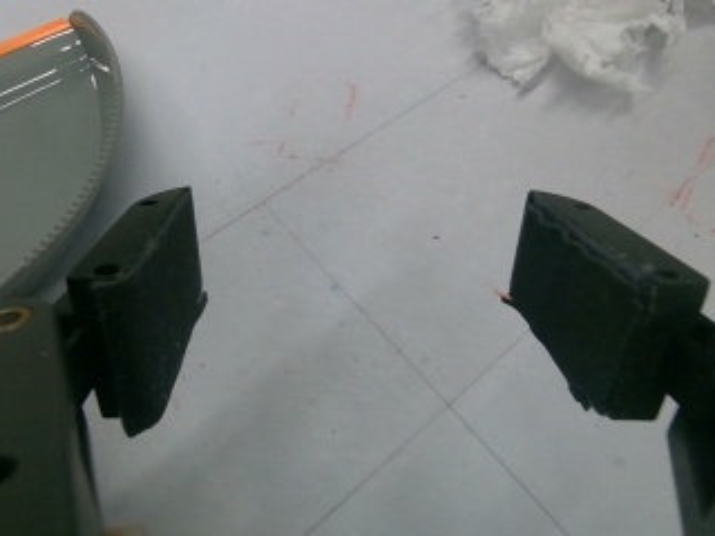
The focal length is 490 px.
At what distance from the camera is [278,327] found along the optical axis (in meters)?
0.15

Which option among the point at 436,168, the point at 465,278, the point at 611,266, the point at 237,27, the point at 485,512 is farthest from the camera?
the point at 237,27

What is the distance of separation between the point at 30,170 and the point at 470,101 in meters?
0.17

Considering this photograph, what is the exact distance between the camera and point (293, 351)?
149mm

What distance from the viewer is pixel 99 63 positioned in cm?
19.3

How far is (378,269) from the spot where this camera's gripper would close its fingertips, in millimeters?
57

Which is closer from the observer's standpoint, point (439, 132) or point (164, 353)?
point (164, 353)

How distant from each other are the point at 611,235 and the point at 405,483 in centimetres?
8.4

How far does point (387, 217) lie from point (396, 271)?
0.02 metres

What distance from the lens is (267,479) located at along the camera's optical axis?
131 mm

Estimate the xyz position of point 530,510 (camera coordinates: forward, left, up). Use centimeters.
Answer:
(13.1, -4.6, -6.5)

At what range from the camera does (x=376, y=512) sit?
5.08 inches

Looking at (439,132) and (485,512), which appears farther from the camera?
(439,132)

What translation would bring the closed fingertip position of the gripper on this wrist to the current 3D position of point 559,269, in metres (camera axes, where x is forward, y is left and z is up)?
(-0.013, -0.040, -0.005)

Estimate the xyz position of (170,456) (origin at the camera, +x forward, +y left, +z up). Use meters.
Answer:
(0.133, 0.052, -0.053)

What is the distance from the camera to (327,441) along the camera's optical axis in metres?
0.14

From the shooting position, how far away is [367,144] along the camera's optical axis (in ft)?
0.62

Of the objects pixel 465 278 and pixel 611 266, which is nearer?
pixel 611 266

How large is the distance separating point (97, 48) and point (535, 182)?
18.2 cm

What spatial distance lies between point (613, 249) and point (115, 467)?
133 millimetres

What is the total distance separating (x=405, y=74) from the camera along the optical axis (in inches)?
8.20

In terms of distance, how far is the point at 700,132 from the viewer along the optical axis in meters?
0.20

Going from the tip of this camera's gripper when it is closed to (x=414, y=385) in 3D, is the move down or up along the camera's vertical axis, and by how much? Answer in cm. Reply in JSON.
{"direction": "down", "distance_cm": 4.0}

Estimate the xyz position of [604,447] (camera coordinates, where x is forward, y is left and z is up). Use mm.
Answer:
(140, -69, -51)

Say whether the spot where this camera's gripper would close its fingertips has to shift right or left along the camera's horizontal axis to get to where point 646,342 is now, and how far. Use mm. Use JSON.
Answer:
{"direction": "right", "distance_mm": 47}

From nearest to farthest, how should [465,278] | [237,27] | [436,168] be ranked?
[465,278] < [436,168] < [237,27]

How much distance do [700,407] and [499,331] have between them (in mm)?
83
